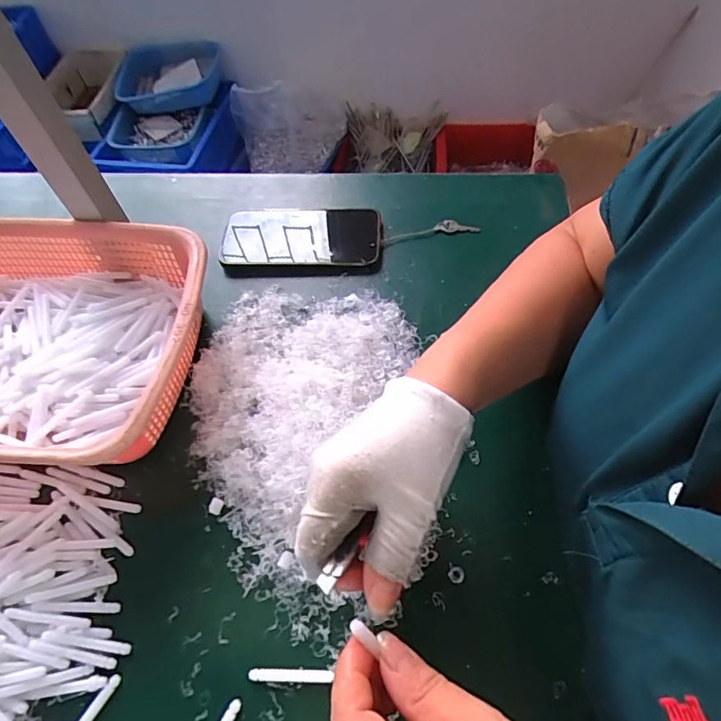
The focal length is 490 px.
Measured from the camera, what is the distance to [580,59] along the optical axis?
1.272m

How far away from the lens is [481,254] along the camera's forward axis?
0.491 m

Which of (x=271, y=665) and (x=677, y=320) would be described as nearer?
(x=677, y=320)

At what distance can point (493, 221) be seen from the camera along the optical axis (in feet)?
1.630

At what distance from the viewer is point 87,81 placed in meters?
1.315

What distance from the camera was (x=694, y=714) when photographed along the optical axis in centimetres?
17.9

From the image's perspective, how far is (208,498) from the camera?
1.225 feet

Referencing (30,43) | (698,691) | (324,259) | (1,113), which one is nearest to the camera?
(698,691)

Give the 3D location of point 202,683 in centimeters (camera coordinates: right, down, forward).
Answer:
(-10.3, 21.0, 31.7)

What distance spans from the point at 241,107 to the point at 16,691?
124.3 cm

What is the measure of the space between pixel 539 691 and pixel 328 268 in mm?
370

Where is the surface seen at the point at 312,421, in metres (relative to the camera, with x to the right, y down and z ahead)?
(-0.036, 0.046, 0.364)

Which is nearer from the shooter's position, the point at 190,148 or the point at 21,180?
the point at 21,180

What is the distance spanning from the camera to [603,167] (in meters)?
0.831

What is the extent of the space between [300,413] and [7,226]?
321 millimetres

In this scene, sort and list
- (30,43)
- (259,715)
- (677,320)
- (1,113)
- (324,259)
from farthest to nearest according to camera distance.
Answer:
(30,43) > (324,259) > (1,113) > (259,715) > (677,320)

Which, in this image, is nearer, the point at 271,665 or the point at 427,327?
the point at 271,665

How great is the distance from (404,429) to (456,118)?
1483mm

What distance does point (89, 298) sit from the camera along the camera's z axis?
45.2cm

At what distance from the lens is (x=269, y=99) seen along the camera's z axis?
1218 millimetres

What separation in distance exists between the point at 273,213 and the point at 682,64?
1328 mm

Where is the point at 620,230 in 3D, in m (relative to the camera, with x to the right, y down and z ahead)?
(0.155, -0.078, 0.291)

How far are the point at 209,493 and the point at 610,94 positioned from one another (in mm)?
1487
